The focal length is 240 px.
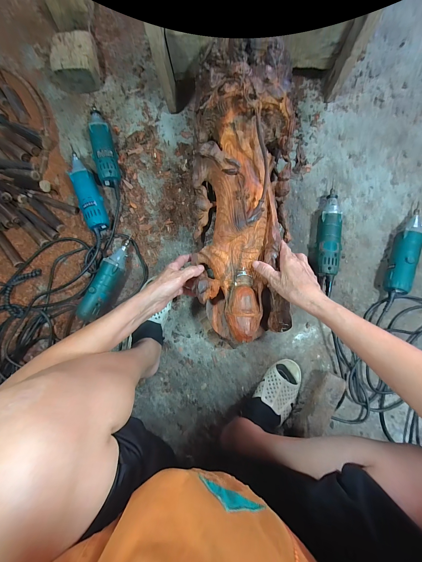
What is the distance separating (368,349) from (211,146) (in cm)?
42.0

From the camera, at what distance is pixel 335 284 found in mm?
585

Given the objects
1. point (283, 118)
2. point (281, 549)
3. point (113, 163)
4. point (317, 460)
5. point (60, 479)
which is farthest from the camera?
point (113, 163)

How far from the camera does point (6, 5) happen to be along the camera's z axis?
0.68 m

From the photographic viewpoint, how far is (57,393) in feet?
0.63

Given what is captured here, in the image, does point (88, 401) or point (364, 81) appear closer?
point (88, 401)

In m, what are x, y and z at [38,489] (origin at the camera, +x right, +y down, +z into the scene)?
(-0.106, 0.128, 0.146)

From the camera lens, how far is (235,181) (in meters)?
0.44

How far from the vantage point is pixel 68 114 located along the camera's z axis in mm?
653

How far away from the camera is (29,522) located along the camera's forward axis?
0.14m

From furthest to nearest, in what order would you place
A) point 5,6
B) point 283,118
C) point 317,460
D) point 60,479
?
1. point 5,6
2. point 283,118
3. point 317,460
4. point 60,479

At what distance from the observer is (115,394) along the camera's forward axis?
0.25m

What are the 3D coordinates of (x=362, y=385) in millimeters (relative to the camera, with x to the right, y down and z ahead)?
(357, 247, 560)

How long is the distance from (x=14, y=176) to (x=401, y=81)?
1.04m

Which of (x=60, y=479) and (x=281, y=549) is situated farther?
(x=281, y=549)

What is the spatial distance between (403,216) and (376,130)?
9.29 inches

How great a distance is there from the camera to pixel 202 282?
44.2cm

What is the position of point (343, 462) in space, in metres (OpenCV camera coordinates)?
(0.153, 0.209, 0.273)

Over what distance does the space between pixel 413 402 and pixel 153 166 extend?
685 millimetres

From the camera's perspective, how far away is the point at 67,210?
2.017 feet

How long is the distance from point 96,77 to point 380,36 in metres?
0.76

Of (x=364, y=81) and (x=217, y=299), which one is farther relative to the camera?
(x=364, y=81)

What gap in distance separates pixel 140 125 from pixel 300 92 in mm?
436
